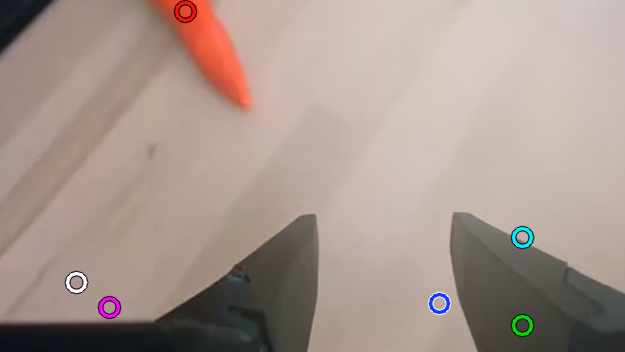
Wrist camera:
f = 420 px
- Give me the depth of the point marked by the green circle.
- Approximately 6.9 centimetres.
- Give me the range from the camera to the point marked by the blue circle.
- 25.0 centimetres, roughly.
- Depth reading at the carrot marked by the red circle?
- I'd estimate 27.0 centimetres.
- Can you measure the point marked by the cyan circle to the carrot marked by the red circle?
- roughly 25.8 centimetres
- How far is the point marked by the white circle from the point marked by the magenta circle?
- Around 2.5 centimetres.
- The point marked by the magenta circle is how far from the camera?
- Estimated at 25.5 centimetres.
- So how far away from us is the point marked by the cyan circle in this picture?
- Estimated at 25.8 centimetres.
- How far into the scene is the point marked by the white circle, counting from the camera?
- Maybe 25.9 centimetres.
